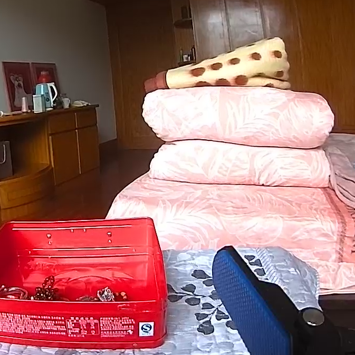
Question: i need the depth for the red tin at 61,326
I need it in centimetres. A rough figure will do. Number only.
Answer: 30

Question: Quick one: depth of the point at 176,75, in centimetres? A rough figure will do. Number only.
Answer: 111

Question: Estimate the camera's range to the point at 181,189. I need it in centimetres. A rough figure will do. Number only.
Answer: 106

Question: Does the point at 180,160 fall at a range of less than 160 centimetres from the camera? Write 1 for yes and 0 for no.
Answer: 1

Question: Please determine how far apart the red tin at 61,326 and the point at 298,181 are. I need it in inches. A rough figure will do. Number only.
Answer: 35

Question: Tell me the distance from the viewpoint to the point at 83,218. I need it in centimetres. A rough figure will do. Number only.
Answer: 203

